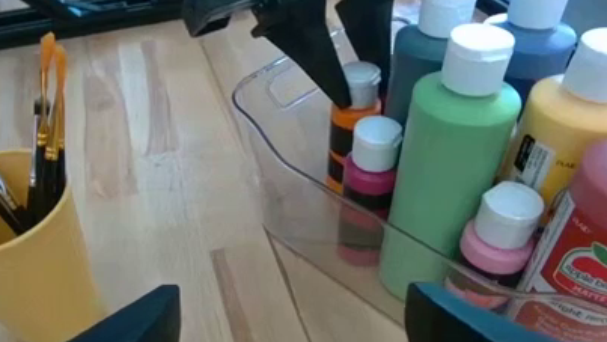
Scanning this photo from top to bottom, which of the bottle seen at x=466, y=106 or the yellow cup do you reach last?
the yellow cup
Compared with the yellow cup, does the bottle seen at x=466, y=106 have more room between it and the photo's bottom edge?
yes
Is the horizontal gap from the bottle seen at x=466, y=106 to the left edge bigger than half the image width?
yes
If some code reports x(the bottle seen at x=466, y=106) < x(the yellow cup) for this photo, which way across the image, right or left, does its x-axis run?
left
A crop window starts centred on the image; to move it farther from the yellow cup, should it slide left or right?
right
